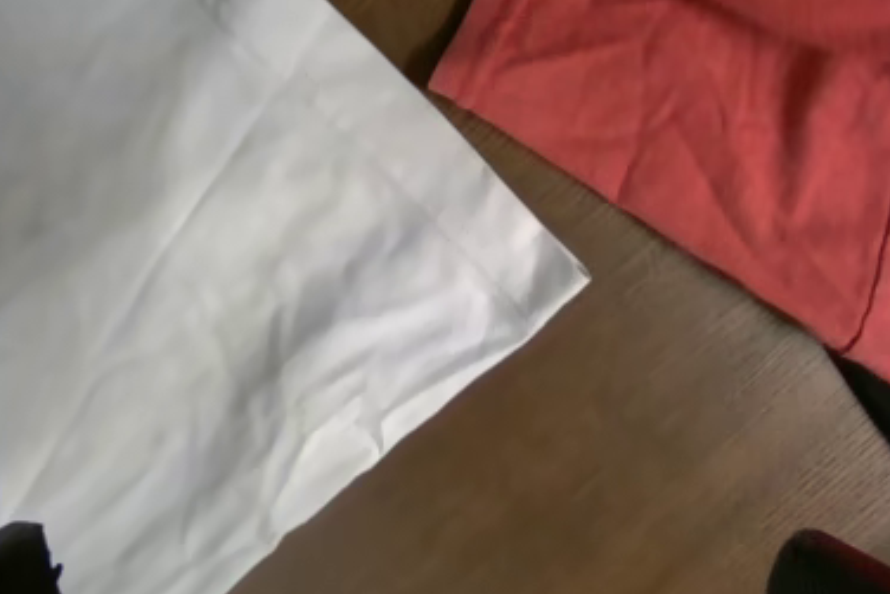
Prompt: In a per-half count of items, which half's total, right or left, does the red garment near column 832, row 53 add to?
Response: right

Prompt: If the robot shifts sideways to the camera's right, does it go away from or toward the fabric near column 100, row 254?
Response: away from

Prompt: Ignoring the half of the frame that the part of the fabric near column 100, row 254 is missing from, which half remains to look at, right or left?
Response: left

